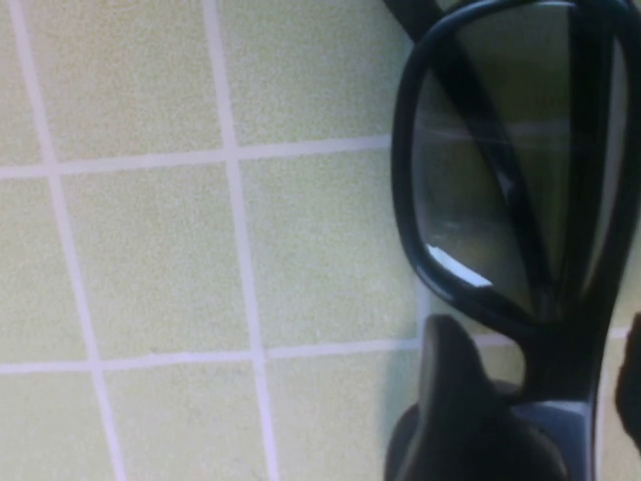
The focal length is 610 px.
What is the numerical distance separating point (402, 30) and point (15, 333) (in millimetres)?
117

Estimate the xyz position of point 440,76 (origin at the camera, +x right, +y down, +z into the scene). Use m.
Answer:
(0.026, -0.038, 0.131)

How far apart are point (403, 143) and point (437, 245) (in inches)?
0.98

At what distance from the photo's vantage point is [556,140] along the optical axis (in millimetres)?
133

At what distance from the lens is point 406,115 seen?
0.133 metres

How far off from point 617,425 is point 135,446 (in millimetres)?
123

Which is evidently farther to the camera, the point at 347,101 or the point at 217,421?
the point at 217,421

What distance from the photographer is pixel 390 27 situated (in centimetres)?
13.1

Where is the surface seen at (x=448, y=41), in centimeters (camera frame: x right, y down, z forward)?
(2.7, -4.4, 12.8)

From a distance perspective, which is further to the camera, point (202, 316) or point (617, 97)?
point (202, 316)

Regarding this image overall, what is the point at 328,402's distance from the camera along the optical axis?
15.4cm

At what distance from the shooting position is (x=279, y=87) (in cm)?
13.5

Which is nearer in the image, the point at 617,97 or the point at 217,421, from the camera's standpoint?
the point at 617,97

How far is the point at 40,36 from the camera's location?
5.24 inches

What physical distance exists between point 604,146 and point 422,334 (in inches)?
2.30

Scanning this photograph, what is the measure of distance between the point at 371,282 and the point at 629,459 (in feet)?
0.266

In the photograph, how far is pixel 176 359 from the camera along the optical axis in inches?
6.00

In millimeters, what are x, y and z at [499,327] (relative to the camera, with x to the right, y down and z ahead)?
(42, 17, 142)

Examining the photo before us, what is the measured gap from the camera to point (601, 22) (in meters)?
0.125

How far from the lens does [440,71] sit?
13.0 cm
